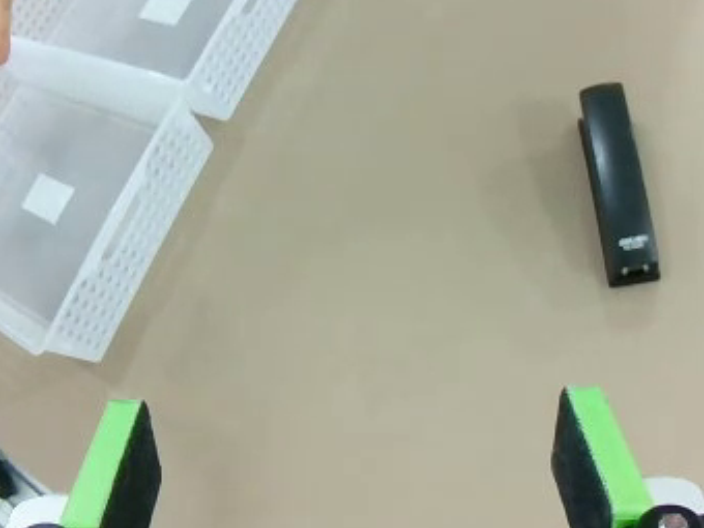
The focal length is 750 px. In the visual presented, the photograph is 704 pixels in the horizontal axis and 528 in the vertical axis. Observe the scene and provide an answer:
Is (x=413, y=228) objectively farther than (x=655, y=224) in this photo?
Yes

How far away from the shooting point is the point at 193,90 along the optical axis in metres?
0.52

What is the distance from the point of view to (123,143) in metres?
0.61

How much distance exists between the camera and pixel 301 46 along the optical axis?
587mm

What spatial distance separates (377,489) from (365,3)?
373 mm

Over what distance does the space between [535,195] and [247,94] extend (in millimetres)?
248

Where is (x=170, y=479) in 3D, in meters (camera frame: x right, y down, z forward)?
(-0.124, 0.150, 0.497)

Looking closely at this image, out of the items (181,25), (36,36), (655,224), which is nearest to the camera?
(655,224)

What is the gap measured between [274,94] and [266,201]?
0.308 ft

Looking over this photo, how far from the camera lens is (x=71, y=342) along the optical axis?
504 mm

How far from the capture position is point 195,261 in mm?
550

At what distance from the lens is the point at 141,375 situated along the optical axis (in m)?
0.53

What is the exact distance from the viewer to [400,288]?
49.1 centimetres

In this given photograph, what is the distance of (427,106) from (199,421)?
0.27 metres

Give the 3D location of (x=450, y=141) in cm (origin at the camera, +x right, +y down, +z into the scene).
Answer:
(6.9, -8.4, 51.5)

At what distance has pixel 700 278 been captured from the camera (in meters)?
0.43

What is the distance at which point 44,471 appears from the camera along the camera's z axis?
20.87 inches

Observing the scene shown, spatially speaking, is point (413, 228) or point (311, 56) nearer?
point (413, 228)

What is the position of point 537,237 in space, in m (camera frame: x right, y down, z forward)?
(0.119, -0.016, 0.472)

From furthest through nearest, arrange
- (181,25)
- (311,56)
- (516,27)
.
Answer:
(181,25) > (311,56) > (516,27)

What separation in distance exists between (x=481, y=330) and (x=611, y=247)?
0.10 m

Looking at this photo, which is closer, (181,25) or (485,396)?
(485,396)

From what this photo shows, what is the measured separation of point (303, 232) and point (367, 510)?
7.74 inches
